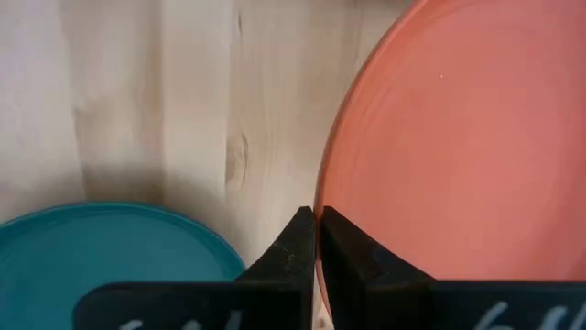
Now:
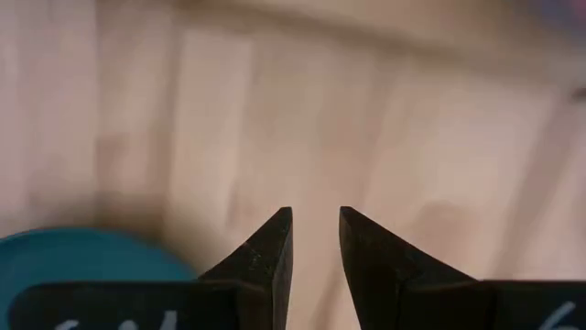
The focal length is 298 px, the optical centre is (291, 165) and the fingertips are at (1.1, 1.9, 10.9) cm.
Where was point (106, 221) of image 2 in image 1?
[100, 191]
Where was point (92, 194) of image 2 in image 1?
[77, 166]
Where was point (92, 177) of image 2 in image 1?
[73, 149]
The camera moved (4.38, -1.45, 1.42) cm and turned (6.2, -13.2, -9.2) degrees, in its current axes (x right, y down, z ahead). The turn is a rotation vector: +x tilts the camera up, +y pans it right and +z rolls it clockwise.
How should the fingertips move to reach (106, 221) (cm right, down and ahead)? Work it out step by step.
Match in image 1: (100, 191)
Lens distortion: small
Corrected for the turn = (100, 191) rotated by (-6.2, 13.2, 9.2) degrees = (180, 196)
Shift in x = 180 − 106 = 74 px
Pixels from centre = 180 − 291 = -111 px
Depth = (focal length × move right − pixels from centre × move ahead) ÷ shift = (298 × 4.38 − (-111) × 1.42) ÷ 74 = (1305.24 − (-157.62)) ÷ 74 = 1462.86 ÷ 74 = 19.8 cm
Right of the camera = (x − centre x) × depth ÷ focal length = (106 − 291) × 19.8 ÷ 298 = -12.3 cm
Down from the camera = (y − centre y) × depth ÷ focal length = (221 − 165) × 19.8 ÷ 298 = 3.7 cm
From the fingertips = (right, down, depth) − fingertips = (-12.3, 3.7, 19.8) − (1.1, 1.9, 10.9) = (-13.4, 1.8, 8.9) cm
Between the fingers? no
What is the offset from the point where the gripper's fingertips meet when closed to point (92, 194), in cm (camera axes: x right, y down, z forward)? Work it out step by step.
Match in image 1: (77, 166)
Lens distortion: small
Corrected for the turn = (77, 166) rotated by (-6.2, 13.2, 9.2) degrees = (167, 171)
Shift in x = 167 − 92 = 75 px
Pixels from centre = 167 − 291 = -124 px
Depth = (focal length × move right − pixels from centre × move ahead) ÷ shift = (298 × 4.38 − (-124) × 1.42) ÷ 75 = (1305.24 − (-176.08)) ÷ 75 = 1481.32 ÷ 75 = 19.8 cm
Right of the camera = (x − centre x) × depth ÷ focal length = (92 − 291) × 19.8 ÷ 298 = -13.2 cm
Down from the camera = (y − centre y) × depth ÷ focal length = (194 − 165) × 19.8 ÷ 298 = 1.9 cm
From the fingertips = (right, down, depth) − fingertips = (-13.2, 1.9, 19.8) − (1.1, 1.9, 10.9) = (-14.3, 0.0, 8.9) cm
Between the fingers? no
